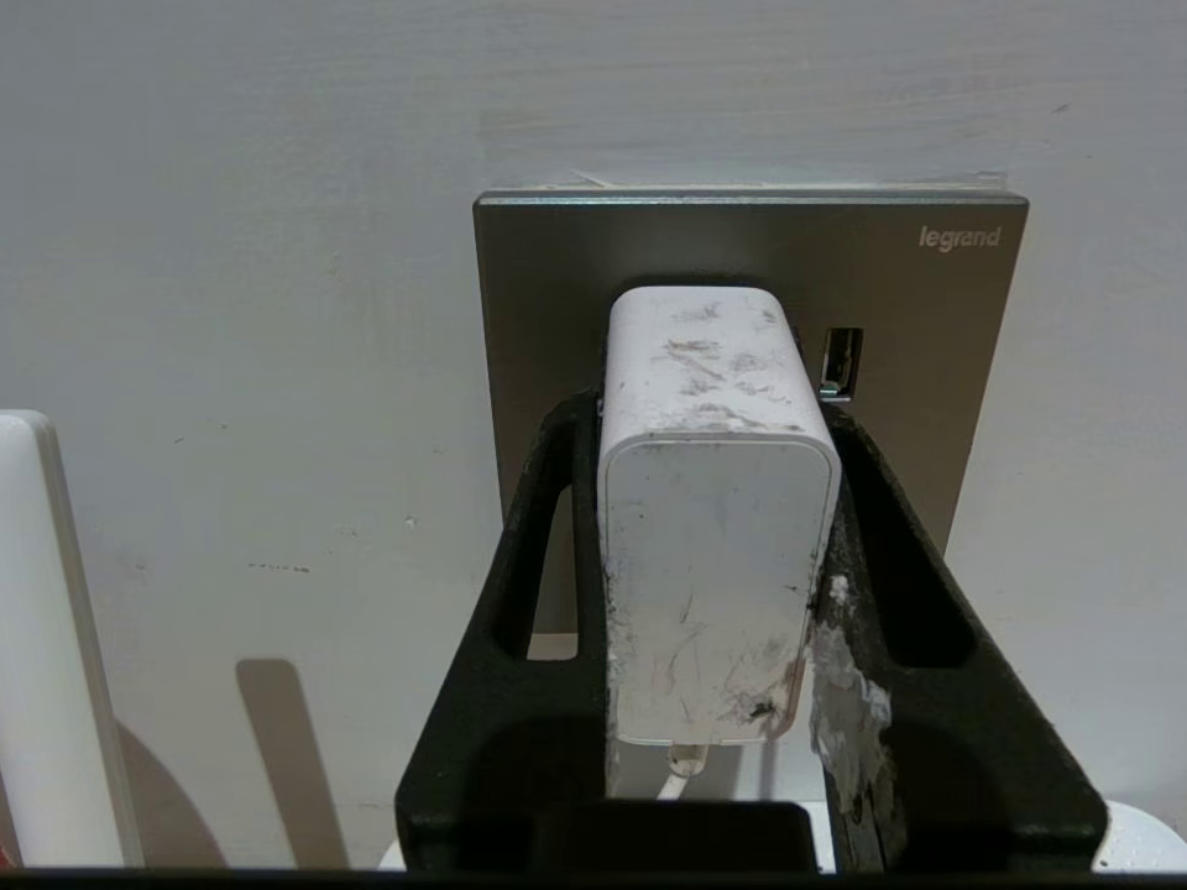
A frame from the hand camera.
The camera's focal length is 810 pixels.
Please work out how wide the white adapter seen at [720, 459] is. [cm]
That'd be about 2.9 cm.
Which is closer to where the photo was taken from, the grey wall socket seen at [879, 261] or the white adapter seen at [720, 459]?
Pretty sure it's the white adapter.
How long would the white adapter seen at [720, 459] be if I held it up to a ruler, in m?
It's about 0.070 m long.
